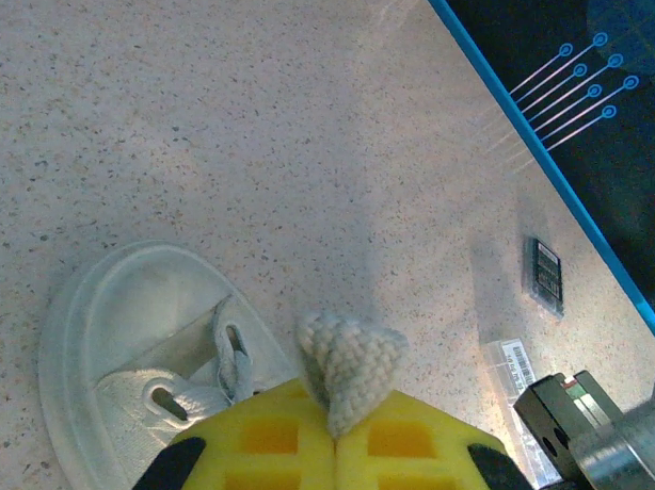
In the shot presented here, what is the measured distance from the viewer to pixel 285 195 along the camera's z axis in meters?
0.307

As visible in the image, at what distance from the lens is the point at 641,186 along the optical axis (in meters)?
0.592

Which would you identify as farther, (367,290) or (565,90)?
(565,90)

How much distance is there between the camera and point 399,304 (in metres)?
0.325

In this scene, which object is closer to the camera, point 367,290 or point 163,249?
point 163,249

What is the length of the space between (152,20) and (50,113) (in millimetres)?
120

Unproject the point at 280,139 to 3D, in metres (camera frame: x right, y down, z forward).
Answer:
(-0.038, -0.084, 0.329)

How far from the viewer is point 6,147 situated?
0.216 metres

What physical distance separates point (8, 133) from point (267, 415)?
0.768 feet

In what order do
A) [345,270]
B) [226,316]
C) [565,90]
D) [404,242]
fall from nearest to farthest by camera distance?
1. [226,316]
2. [345,270]
3. [404,242]
4. [565,90]

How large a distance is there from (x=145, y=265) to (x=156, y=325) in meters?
0.027

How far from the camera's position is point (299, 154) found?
33.3cm

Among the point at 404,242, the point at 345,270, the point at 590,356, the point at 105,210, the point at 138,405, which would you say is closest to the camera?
the point at 138,405

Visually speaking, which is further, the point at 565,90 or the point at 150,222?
the point at 565,90

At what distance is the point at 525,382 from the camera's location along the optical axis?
34.1 cm

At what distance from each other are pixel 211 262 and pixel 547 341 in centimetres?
34.8

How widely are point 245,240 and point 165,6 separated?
20.3cm

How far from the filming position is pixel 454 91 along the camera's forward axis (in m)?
0.548

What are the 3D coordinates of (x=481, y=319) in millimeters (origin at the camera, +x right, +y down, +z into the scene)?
(139, 67, 373)

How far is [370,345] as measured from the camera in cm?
6.5

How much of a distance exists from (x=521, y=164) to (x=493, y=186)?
0.108 metres

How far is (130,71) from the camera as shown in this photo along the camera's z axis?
27.8cm

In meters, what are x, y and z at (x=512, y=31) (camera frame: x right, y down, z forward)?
(0.293, -0.338, 0.650)
